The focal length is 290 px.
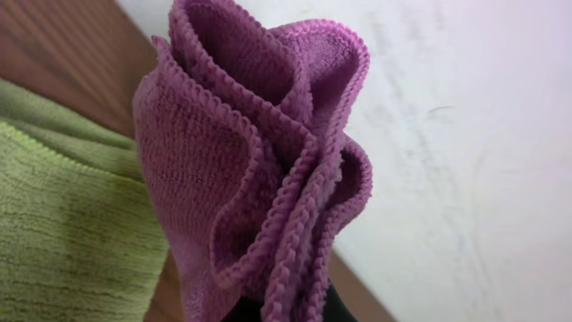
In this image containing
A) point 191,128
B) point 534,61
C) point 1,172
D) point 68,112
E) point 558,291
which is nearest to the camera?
point 191,128

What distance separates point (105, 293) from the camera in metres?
0.17

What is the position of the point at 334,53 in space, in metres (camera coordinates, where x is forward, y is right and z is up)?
(0.103, 0.016, 0.039)

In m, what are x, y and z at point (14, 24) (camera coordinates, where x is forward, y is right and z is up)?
(0.163, -0.155, 0.077)

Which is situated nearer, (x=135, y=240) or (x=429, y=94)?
(x=135, y=240)

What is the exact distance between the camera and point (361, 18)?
20.3 cm

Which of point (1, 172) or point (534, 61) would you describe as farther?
point (534, 61)

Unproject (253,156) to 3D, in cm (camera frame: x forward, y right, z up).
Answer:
(8.3, -1.0, 0.2)

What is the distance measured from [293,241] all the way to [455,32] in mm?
202

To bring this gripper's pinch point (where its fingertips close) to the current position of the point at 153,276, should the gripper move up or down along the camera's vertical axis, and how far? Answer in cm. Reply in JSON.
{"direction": "down", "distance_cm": 4.1}

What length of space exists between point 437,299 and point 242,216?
50.1cm

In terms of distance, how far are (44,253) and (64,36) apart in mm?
132

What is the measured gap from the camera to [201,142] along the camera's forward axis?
9.5 centimetres

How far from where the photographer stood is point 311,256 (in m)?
0.07

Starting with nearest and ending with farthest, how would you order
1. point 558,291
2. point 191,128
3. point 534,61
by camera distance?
point 191,128 < point 534,61 < point 558,291

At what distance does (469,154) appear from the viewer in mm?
260

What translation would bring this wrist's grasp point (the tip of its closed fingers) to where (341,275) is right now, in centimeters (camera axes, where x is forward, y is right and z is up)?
(30.6, 7.5, -12.5)

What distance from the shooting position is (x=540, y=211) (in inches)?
11.23

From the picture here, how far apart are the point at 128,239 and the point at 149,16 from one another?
0.544 ft

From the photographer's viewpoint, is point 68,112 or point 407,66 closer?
point 68,112

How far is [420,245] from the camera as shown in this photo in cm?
37.3

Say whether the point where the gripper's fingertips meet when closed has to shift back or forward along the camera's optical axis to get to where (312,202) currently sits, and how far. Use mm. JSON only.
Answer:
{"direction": "back", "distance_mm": 22}

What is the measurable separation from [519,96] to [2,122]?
32.8cm

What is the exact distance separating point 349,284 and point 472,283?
172 millimetres

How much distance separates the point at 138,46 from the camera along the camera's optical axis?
8.57 inches

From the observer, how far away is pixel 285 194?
77 millimetres

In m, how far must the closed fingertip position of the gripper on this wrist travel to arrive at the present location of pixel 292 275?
0.03
